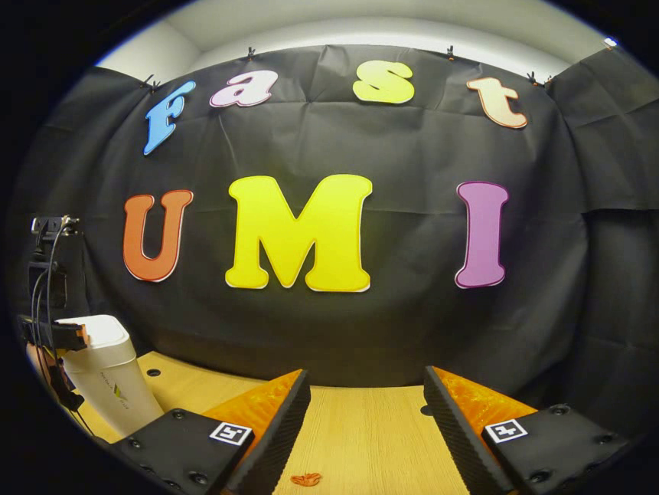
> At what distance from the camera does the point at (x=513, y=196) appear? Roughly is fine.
528 mm
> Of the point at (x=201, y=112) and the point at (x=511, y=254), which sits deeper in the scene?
The point at (x=201, y=112)
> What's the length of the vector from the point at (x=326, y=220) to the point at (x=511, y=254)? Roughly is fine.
490 mm
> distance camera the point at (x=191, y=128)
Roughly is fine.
609 mm
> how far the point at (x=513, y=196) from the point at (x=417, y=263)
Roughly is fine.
368 mm
